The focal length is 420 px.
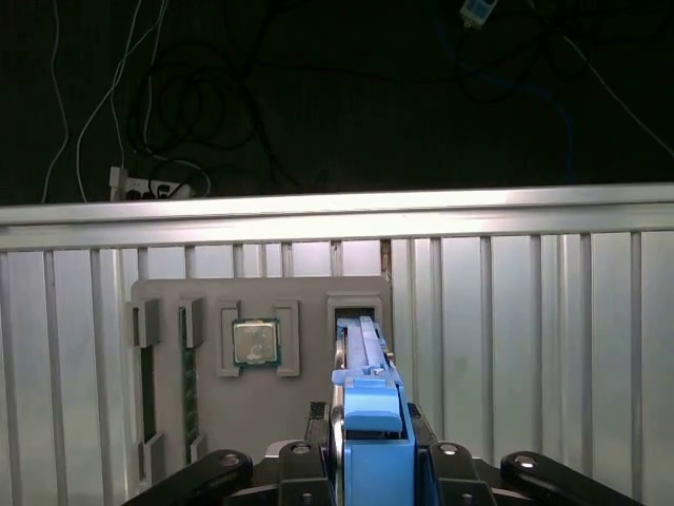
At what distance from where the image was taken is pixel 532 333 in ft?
1.10

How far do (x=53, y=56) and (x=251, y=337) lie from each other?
1332 millimetres

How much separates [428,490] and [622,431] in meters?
0.32

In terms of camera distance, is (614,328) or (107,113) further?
(107,113)

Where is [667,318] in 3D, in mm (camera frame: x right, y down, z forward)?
(265, 49, 331)

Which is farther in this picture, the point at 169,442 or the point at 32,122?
the point at 32,122

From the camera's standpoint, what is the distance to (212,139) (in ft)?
3.86

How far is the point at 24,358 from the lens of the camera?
34.7cm

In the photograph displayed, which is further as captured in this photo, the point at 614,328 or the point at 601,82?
the point at 601,82

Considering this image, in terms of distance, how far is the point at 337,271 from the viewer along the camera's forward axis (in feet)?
1.11

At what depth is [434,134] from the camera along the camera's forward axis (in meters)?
1.15

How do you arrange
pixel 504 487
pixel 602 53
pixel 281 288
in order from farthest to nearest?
1. pixel 602 53
2. pixel 281 288
3. pixel 504 487

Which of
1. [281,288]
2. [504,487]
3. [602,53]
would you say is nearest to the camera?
[504,487]

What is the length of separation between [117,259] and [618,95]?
133.0 cm

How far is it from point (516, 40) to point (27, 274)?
125.6cm

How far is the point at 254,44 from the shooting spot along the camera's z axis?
1.16 meters

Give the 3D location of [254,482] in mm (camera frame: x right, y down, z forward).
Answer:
(-21, 56, 103)

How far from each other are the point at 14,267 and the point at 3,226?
35mm

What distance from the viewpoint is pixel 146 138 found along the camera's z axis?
118.8cm

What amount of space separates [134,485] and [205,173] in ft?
3.17

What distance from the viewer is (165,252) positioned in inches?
13.43

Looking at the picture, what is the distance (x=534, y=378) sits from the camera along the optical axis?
0.34 meters

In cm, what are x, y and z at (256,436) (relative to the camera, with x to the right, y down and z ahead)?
(-6.5, 14.4, 33.6)
